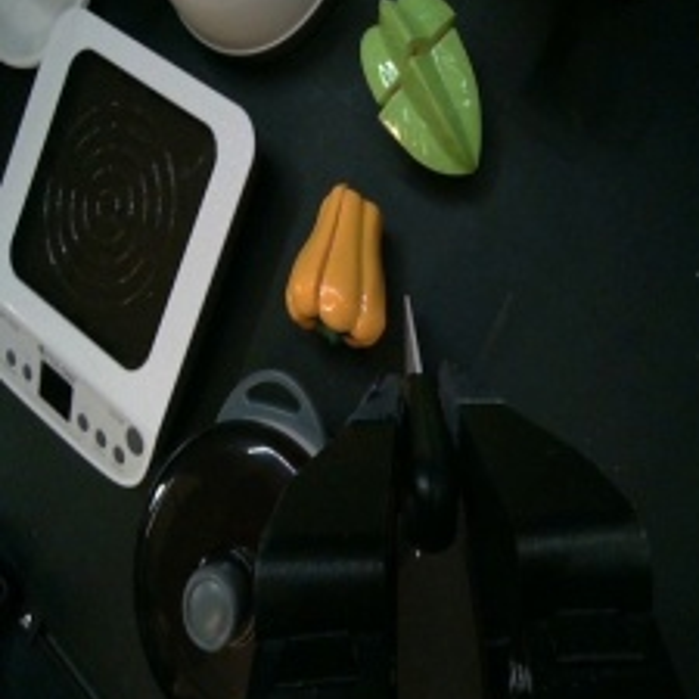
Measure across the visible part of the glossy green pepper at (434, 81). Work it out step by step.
Real size ≈ 4.5 cm
Edges: (378, 100), (470, 70)
Size in pixels = √((470 − 378)² + (100 − 70)²) = 97 px
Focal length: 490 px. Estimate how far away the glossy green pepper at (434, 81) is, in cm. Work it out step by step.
Depth = focal length × real size ÷ size in pixels = 490 × 4.5 ÷ 97 = 22.7 cm
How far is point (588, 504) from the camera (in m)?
0.076
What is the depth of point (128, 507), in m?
0.298
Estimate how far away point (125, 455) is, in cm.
27.2
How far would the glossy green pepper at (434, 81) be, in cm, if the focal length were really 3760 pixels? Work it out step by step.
Depth = focal length × real size ÷ size in pixels = 3760 × 4.5 ÷ 97 = 174.4 cm
